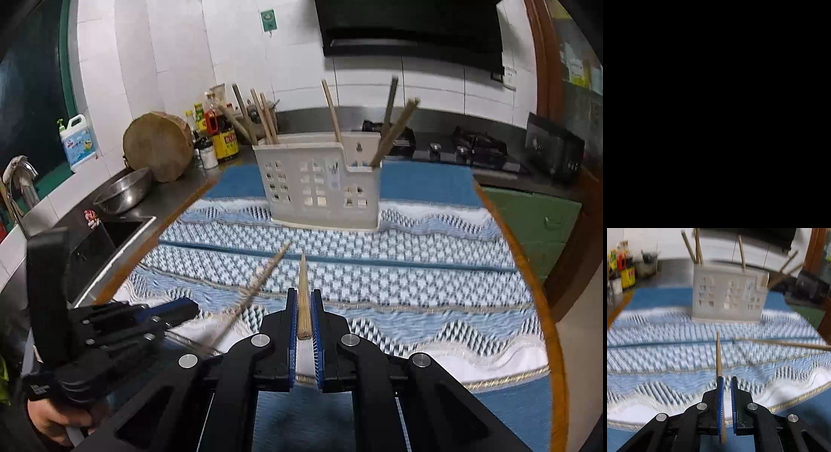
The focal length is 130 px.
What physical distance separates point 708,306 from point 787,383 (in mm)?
249

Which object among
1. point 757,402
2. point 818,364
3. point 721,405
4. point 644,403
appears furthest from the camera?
point 818,364

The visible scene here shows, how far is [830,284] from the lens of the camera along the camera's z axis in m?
0.891

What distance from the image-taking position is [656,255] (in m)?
0.723

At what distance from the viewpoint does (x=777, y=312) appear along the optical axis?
45.5 centimetres

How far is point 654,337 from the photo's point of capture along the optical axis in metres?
0.271

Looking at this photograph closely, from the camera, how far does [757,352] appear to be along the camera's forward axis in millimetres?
277

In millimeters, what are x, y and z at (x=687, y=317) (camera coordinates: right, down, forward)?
(-86, -62, 348)

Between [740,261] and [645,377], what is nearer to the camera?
[645,377]

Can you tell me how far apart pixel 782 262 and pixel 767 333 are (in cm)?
120.7

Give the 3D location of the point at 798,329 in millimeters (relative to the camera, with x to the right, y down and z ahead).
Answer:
(260, -37, 378)

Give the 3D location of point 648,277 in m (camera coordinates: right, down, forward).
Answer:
(-0.498, -0.439, 0.759)

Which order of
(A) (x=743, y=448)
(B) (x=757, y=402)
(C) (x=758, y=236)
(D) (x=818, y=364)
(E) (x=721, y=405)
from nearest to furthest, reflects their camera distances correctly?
(E) (x=721, y=405)
(A) (x=743, y=448)
(B) (x=757, y=402)
(D) (x=818, y=364)
(C) (x=758, y=236)

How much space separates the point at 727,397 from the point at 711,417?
128 mm

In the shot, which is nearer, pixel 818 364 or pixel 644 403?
pixel 644 403

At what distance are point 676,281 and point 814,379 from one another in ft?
2.632

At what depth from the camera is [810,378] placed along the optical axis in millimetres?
232

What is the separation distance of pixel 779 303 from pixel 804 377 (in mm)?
390

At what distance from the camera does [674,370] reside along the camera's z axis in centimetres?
21.7

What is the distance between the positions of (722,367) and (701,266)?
0.213m

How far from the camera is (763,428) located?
0.055m

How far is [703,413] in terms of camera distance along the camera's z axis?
0.241ft

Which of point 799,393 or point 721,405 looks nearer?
point 721,405
